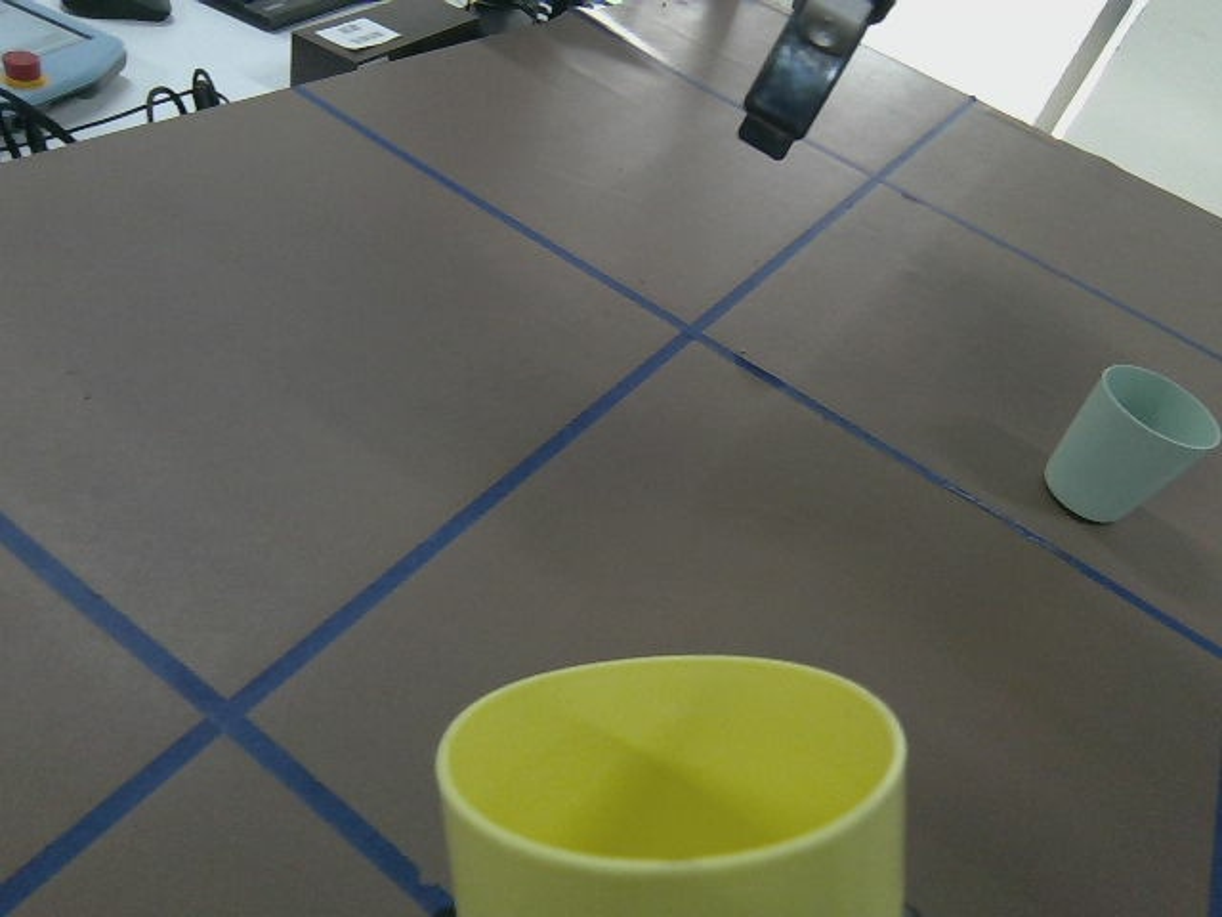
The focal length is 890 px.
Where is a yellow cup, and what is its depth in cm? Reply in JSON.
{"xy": [663, 784], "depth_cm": 15.7}
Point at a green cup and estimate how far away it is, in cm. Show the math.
Location: (1138, 430)
Opposite edges: (1063, 504), (1181, 387)
Span in the image = sqrt((1181 - 1063)^2 + (504 - 387)^2) = 166 px
Actual span: about 10.5 cm
Distance = focal length * actual span / span in the image = 890 * 10.5 / 166 = 56.3 cm
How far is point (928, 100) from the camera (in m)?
1.195
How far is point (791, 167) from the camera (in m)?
0.909
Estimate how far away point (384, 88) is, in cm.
79.0
